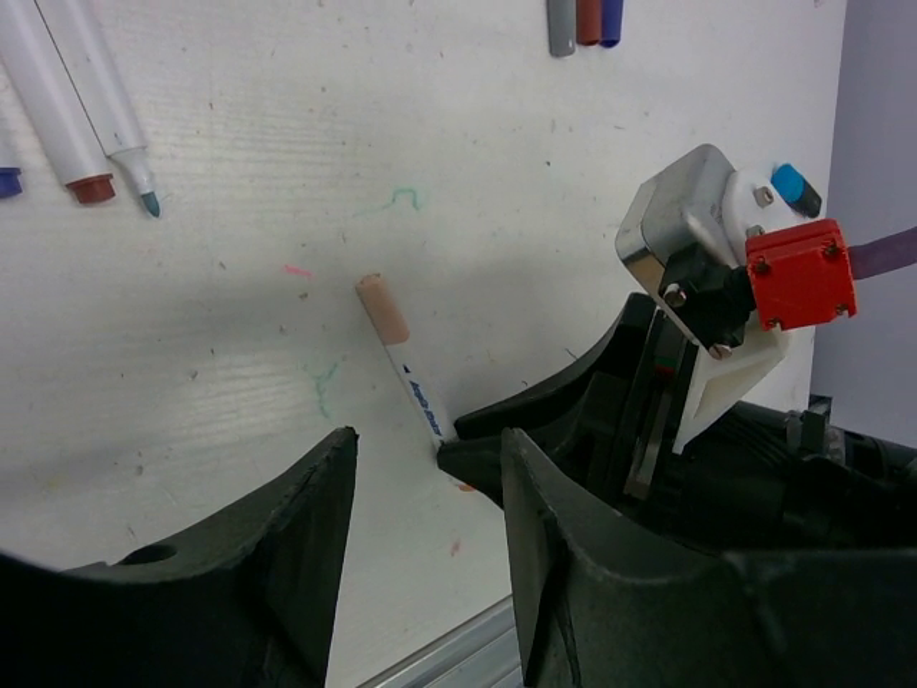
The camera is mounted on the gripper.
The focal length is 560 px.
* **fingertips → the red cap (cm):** 12.6
